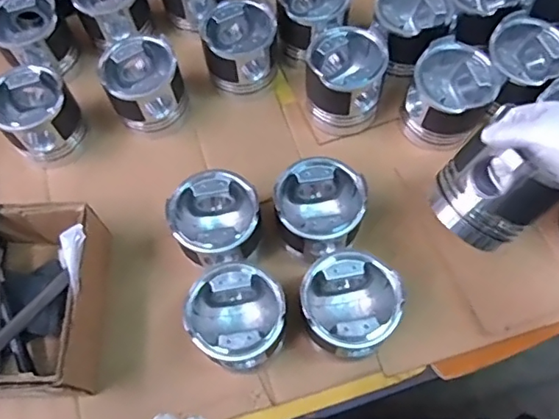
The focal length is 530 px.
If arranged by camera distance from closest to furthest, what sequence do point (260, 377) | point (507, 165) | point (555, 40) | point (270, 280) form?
point (507, 165), point (270, 280), point (260, 377), point (555, 40)

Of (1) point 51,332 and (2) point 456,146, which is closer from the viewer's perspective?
(1) point 51,332

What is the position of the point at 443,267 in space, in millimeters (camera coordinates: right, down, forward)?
(192, 68, 628)

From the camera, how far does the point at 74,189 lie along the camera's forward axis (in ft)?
2.22

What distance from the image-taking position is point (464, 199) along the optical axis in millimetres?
507

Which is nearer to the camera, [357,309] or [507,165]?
[507,165]

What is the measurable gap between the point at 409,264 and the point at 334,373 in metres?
0.15

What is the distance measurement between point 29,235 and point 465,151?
19.64 inches

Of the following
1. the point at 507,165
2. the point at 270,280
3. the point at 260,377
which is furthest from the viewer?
the point at 260,377

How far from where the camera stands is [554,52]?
0.65 m

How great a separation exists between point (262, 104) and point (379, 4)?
0.20m

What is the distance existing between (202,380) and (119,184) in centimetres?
27.2

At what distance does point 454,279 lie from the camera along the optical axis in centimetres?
62.1

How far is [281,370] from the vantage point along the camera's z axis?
0.59 metres

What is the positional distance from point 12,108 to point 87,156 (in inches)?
4.30

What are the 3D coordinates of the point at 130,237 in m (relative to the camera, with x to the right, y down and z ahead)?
(-0.183, 0.035, 0.641)

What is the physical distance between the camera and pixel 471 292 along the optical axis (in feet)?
2.02

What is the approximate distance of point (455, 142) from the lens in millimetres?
671

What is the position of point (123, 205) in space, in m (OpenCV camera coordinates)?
(-0.199, -0.005, 0.662)

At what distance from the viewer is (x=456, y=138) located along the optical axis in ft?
2.19

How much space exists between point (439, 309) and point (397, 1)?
15.69 inches

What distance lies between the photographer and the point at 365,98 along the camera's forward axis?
2.157 feet
